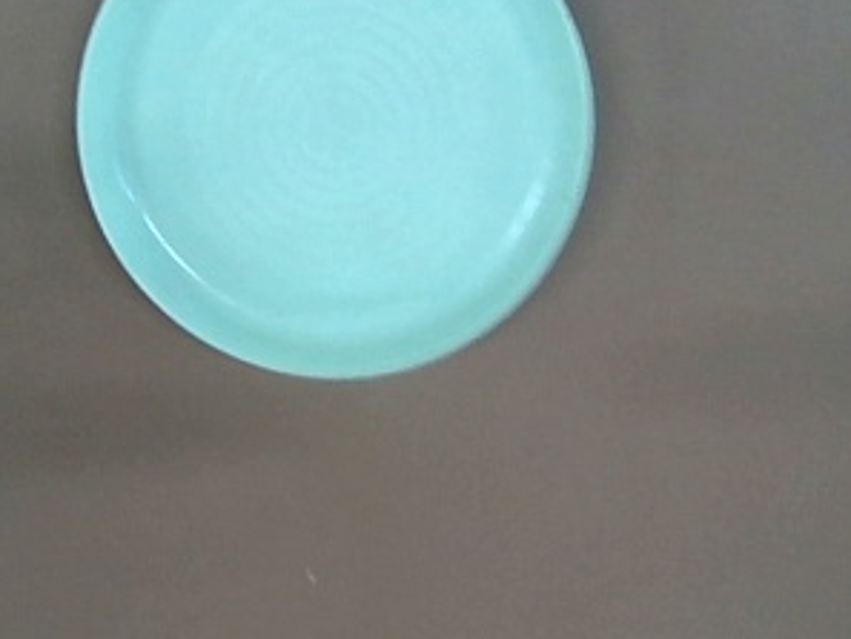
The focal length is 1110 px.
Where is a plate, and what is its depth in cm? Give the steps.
Position in the image: (336, 90)
Endpoints: (78, 118), (591, 118)
Size in the image = 591 - 78 = 513 px
True size: about 18.9 cm
Distance from the camera = focal length * true size / size in the image = 1110 * 18.9 / 513 = 40.9 cm
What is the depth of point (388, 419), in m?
0.455
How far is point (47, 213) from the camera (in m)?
0.430
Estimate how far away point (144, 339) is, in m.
0.445
